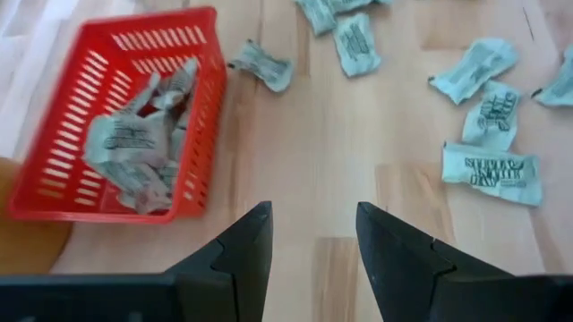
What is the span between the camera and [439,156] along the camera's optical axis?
0.191m

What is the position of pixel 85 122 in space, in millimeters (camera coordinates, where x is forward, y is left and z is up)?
(215, 153, 31)

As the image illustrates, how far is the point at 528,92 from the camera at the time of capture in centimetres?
19.5

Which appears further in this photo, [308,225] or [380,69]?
[380,69]

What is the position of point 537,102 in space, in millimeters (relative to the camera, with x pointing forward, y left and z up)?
(192, -166, 41)

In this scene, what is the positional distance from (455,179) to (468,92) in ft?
0.211

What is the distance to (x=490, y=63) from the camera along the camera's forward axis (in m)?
0.201

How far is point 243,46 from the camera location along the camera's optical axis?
0.245 meters

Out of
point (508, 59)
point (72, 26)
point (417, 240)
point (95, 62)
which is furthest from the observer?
point (72, 26)

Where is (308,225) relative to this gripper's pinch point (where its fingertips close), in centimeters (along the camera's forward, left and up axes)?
(8.2, -0.3, -2.2)

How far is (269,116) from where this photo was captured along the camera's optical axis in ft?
0.741

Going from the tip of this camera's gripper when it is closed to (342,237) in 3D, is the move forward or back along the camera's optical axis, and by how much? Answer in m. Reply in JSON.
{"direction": "forward", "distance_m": 0.075}

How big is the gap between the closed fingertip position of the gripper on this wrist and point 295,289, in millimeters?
91

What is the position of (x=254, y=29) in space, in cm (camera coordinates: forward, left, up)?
(26.1, 3.1, 12.1)

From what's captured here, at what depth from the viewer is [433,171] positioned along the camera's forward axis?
0.189 metres

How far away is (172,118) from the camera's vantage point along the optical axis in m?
0.220

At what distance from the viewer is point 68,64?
0.678 ft

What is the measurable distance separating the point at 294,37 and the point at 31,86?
0.267m

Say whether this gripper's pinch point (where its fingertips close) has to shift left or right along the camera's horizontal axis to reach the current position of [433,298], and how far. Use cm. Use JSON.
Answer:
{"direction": "right", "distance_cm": 2.0}

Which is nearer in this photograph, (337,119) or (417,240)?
(417,240)

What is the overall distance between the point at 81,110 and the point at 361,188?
211 millimetres

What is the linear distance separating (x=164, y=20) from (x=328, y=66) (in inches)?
5.01

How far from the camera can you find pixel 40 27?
1.047ft

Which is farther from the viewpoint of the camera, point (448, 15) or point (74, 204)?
point (448, 15)

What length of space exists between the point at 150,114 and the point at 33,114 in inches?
5.42

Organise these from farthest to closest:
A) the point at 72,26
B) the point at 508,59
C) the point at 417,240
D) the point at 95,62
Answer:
the point at 72,26
the point at 95,62
the point at 508,59
the point at 417,240

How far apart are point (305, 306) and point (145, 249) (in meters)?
0.119
